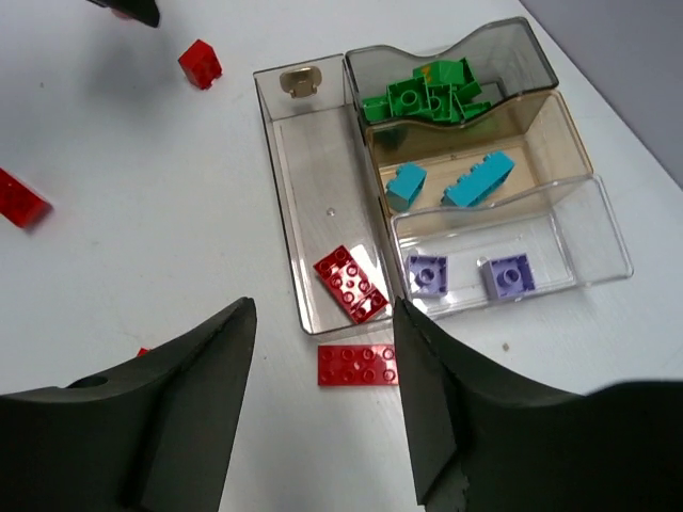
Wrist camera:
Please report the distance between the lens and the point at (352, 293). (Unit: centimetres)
33.8 centimetres

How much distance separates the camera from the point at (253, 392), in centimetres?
34.1 centimetres

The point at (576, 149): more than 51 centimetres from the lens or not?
nope

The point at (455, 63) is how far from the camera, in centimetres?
36.0 centimetres

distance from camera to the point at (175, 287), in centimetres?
36.9 centimetres

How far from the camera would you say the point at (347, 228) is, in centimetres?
37.7 centimetres

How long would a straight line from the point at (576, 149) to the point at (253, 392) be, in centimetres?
32.0 centimetres

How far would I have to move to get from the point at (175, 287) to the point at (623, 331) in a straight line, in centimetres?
38.2 centimetres

